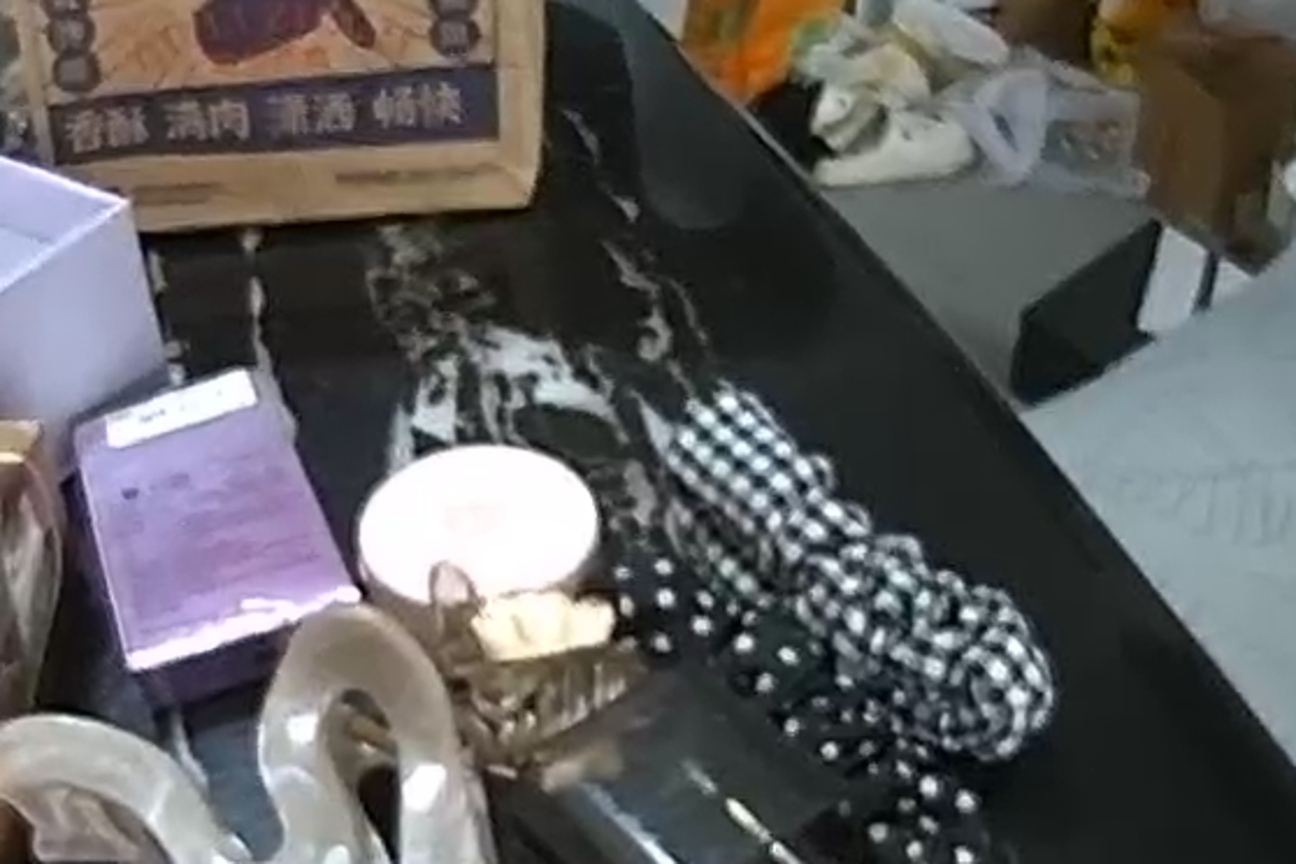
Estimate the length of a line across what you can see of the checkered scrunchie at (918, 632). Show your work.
Physical size ~ 9.8 cm
Edge pixels: (668, 434), (1040, 728)
Apparent size = sqrt((1040 - 668)**2 + (728 - 434)**2) = 474 px
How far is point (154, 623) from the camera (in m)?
0.290
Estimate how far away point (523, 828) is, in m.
0.241
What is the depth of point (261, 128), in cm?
41.4
